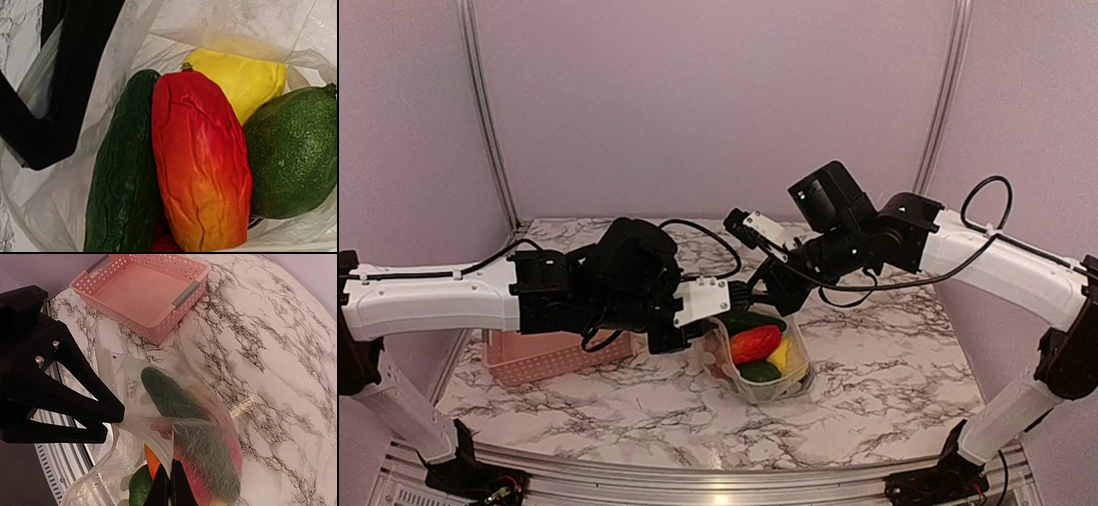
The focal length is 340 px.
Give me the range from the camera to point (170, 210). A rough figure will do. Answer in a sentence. From where the picture was taken, point (170, 210) is about 156 mm away.
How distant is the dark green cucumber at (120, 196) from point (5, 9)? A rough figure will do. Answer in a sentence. The direct distance between point (5, 9) and the dark green cucumber at (120, 196) works out to 606 mm.
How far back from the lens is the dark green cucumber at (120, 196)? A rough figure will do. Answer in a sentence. From the lens, the dark green cucumber at (120, 196) is about 163 mm away.
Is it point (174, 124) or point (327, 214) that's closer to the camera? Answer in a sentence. Looking at point (174, 124) and point (327, 214), the camera sits closer to point (174, 124).
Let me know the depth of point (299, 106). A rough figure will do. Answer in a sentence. The scene depth at point (299, 106) is 168 mm.
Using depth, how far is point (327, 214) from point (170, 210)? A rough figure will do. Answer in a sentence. distance from point (327, 214) to point (170, 210) is roughly 148 mm
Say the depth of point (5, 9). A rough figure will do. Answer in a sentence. From the lens, point (5, 9) is about 604 mm away.
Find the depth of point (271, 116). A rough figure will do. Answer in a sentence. The distance between the camera and point (271, 116) comes out to 172 mm.
